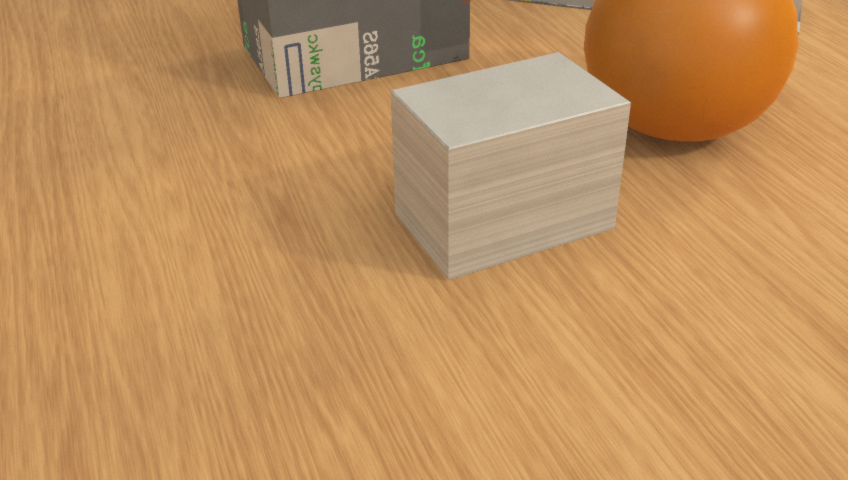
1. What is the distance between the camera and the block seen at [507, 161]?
about 30.1cm
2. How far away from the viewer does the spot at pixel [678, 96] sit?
about 35.1cm
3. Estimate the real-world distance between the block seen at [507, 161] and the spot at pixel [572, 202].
about 3.6cm
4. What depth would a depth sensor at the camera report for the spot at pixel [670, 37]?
about 34.3cm
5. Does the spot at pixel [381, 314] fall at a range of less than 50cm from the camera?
yes
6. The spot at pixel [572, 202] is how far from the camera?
about 32.4cm
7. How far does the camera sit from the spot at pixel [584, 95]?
about 31.5cm
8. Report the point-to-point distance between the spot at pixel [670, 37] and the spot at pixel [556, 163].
about 7.5cm
